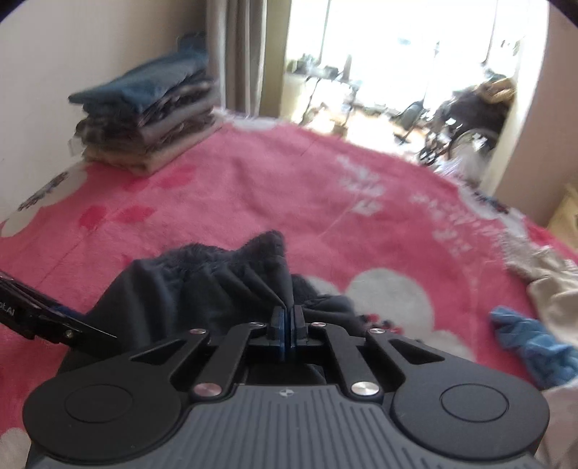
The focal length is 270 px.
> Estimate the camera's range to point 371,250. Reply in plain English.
Point 371,250 has a depth from the camera of 0.308 m.
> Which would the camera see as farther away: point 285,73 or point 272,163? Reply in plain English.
Between point 285,73 and point 272,163, the object deeper in the scene is point 285,73.
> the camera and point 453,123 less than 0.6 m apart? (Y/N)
N.
